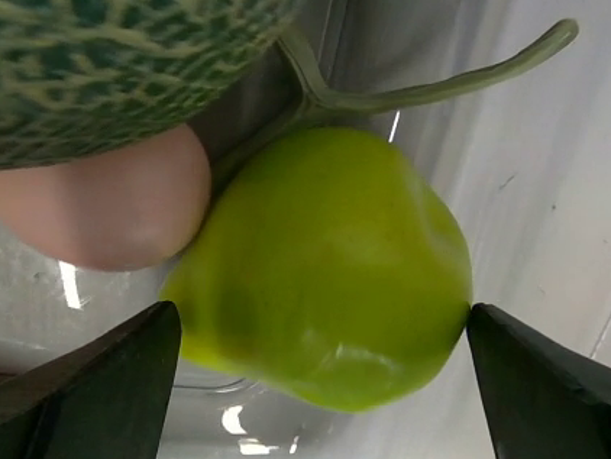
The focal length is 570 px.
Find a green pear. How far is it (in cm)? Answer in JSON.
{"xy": [322, 285], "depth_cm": 12.9}
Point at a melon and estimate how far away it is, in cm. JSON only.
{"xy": [51, 29], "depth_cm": 5.5}
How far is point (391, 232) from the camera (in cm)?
13.4
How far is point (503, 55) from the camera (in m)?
0.179
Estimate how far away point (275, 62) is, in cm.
16.4
